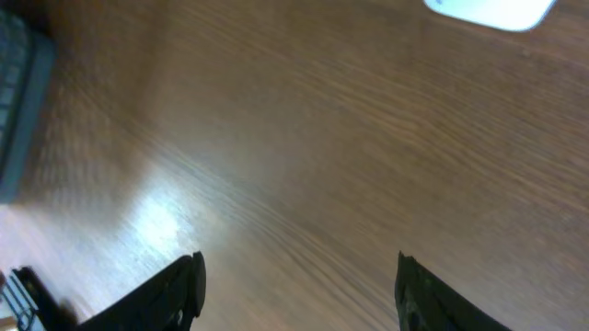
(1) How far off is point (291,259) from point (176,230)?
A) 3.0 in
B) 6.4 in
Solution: B
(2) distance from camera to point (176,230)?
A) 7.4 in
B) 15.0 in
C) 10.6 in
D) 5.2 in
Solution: B
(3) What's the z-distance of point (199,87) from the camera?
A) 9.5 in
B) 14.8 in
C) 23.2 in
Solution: B
